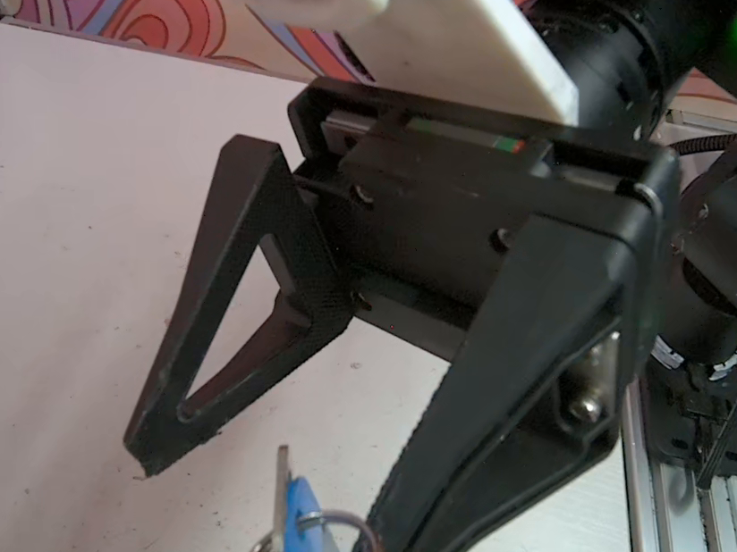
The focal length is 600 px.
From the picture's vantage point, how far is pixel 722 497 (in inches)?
14.68

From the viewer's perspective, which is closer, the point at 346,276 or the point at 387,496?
the point at 387,496

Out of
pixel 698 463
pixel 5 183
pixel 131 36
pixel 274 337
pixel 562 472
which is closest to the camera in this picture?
pixel 562 472

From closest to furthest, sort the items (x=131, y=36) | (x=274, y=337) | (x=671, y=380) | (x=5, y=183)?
1. (x=274, y=337)
2. (x=671, y=380)
3. (x=5, y=183)
4. (x=131, y=36)

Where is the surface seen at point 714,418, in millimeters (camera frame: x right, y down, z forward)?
(230, 89, 395)

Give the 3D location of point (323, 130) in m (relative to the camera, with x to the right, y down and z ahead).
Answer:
(-0.012, -0.037, 0.165)

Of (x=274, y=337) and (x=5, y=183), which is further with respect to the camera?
(x=5, y=183)

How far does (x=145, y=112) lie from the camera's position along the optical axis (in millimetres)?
586

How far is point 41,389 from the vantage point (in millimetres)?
386

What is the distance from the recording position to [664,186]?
0.117 m

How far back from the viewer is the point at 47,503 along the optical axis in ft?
1.115

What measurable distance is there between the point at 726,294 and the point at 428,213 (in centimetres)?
28.3

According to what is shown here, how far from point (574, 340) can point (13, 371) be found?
0.396 meters

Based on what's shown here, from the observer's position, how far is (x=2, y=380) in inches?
15.30

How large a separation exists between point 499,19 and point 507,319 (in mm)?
50

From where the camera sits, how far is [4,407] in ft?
1.235

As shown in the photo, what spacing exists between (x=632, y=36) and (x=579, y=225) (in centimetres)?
7.9

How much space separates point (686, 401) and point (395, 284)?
312 millimetres

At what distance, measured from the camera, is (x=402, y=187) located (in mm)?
137

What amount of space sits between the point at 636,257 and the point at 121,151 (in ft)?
1.719

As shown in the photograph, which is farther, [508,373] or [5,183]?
[5,183]

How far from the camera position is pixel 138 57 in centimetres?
64.4

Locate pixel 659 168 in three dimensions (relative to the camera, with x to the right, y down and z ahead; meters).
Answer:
(0.056, -0.019, 0.117)
